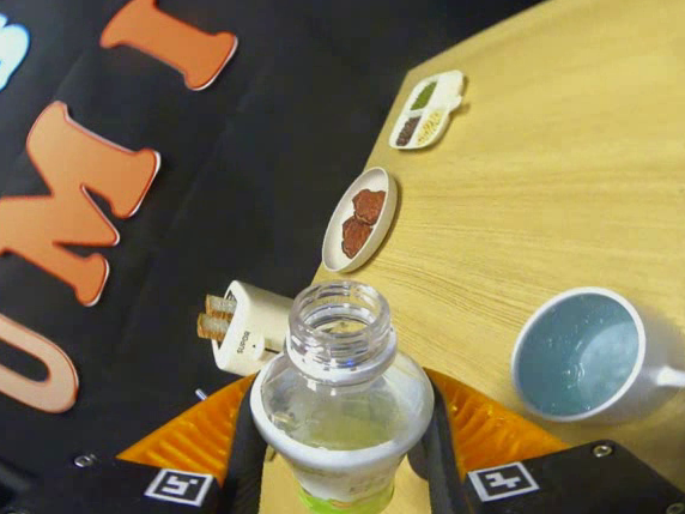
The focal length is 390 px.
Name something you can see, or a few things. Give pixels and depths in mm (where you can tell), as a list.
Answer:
- wooden table [620, 152]: 293 mm
- white cup [594, 356]
- clear plastic bottle [341, 405]
- small divided tray [426, 109]: 637 mm
- small round plate [361, 218]: 667 mm

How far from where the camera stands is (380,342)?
0.104m

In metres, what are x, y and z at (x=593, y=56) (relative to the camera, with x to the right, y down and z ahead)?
(0.310, -0.268, 0.344)

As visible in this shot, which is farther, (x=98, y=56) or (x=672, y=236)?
(x=98, y=56)

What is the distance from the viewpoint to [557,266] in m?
0.325

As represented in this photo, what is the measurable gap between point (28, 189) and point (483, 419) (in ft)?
2.833

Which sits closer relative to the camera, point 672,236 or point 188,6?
point 672,236

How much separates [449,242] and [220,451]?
421 mm

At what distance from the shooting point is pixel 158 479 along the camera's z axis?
2.71 inches

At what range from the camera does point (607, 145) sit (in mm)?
308

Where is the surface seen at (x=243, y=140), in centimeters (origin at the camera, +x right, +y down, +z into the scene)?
(-20.3, -26.8, 74.8)

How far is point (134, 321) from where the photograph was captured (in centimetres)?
70.5

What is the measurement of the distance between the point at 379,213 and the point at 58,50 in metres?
0.821

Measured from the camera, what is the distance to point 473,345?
0.374 m

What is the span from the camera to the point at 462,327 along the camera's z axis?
1.306ft

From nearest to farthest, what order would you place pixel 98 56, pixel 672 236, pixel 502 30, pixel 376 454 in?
pixel 376 454
pixel 672 236
pixel 502 30
pixel 98 56

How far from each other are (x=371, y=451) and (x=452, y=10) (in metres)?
1.223

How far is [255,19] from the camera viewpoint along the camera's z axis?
733 millimetres
